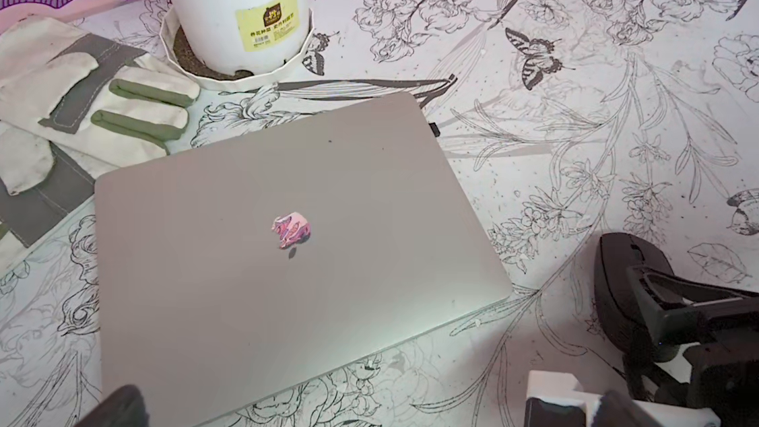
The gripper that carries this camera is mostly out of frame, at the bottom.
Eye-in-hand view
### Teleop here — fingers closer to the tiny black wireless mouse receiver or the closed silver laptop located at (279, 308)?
closed silver laptop

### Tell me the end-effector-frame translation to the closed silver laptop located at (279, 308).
left by 2.8 inches, then down by 6.5 inches, then forward by 7.8 inches

